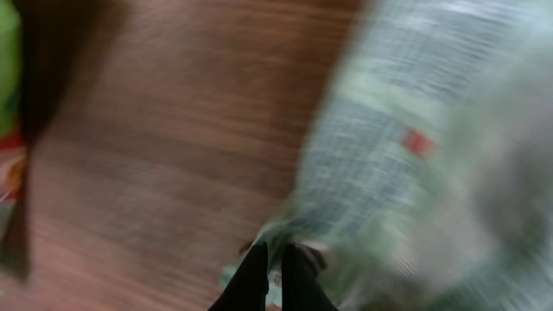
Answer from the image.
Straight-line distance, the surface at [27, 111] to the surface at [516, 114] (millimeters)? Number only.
185
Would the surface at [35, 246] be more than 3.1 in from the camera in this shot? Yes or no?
Yes
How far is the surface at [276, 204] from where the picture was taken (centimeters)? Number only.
10.3
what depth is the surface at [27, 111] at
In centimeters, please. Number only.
12.6
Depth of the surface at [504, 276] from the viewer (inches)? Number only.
3.4
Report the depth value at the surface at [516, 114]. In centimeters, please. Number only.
7.6
